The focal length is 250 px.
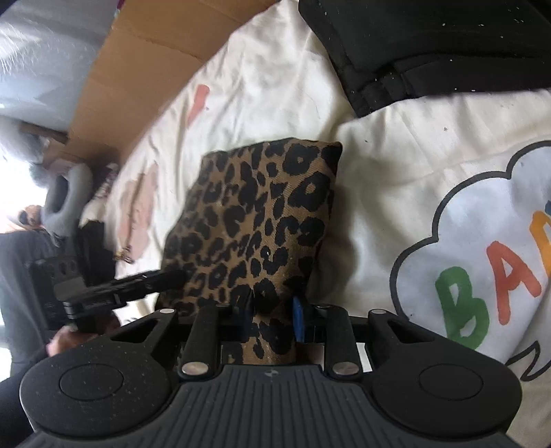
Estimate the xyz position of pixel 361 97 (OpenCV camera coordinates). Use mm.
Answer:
(70, -104, 167)

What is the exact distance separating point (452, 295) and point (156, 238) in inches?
14.98

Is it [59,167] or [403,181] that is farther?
[59,167]

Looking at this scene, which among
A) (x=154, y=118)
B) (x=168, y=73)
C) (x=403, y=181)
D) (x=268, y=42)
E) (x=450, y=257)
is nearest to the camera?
(x=450, y=257)

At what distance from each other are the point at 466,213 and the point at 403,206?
4.1 cm

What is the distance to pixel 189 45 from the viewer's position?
36.2 centimetres

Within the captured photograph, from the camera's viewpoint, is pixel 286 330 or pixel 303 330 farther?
pixel 286 330

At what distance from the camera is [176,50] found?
36.8 centimetres

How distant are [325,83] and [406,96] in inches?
2.80

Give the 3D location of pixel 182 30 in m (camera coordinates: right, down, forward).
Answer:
(-0.155, -0.352, 0.318)

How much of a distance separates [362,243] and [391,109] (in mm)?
101

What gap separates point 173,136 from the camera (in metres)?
0.397

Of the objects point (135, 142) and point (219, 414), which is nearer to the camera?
point (219, 414)

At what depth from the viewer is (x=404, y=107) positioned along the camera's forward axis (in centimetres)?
14.6

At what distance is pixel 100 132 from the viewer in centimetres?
61.8

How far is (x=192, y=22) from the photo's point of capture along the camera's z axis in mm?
306

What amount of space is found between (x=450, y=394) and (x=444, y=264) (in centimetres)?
9.9

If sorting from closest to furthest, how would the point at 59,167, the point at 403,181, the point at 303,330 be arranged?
1. the point at 303,330
2. the point at 403,181
3. the point at 59,167

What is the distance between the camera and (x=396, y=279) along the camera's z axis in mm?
132

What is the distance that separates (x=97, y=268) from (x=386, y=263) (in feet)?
1.969

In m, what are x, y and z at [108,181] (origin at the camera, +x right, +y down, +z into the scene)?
(-0.533, -0.164, 0.700)

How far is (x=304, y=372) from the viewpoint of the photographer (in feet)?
0.178

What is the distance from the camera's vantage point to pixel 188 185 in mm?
323
